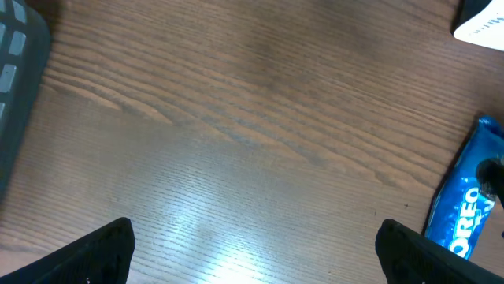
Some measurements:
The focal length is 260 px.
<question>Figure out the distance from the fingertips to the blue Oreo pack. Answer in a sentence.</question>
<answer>The gap from the gripper tips to the blue Oreo pack is around 31 centimetres.</answer>
